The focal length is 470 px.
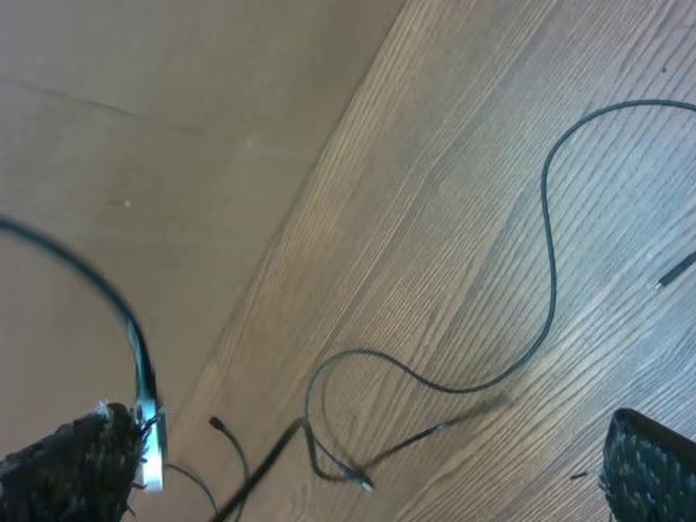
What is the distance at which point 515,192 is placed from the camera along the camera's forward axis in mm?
473

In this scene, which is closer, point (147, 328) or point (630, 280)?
point (630, 280)

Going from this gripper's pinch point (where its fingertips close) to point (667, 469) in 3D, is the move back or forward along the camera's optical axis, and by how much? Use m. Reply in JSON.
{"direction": "back", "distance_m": 0.021}

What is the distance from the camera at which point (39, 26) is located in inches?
14.28

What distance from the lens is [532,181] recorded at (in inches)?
18.21

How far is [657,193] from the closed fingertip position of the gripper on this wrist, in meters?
0.412

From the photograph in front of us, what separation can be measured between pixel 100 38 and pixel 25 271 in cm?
24.6

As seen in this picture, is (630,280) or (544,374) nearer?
(630,280)

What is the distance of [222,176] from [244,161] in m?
0.031

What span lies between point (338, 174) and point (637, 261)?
0.362 metres

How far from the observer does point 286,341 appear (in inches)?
26.66

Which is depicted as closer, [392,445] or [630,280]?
[630,280]

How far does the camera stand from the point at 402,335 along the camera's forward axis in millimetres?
558

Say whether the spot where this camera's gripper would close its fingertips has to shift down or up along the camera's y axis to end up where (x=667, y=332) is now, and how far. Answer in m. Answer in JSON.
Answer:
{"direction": "down", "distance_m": 0.028}

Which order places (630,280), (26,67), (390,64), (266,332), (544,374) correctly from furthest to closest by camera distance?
(266,332) > (390,64) > (544,374) > (630,280) > (26,67)

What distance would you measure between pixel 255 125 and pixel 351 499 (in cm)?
47.9

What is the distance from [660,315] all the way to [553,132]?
197 millimetres

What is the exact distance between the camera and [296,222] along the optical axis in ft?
2.176

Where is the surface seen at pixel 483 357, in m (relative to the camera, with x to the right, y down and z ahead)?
(0.146, 0.103, 0.496)

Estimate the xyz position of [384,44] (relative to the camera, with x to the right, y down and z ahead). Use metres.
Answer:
(0.046, -0.265, 0.569)

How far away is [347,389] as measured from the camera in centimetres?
61.0

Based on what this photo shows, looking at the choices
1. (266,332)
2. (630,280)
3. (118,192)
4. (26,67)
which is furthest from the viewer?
(266,332)

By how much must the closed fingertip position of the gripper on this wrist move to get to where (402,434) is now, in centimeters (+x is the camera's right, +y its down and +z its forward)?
(6.0, 17.2, 46.4)

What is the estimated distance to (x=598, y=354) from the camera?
0.425 meters

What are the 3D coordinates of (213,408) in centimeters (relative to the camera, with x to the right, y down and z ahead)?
(-21.7, 24.0, 78.2)

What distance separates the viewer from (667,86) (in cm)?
38.9

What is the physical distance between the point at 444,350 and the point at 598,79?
0.315 m
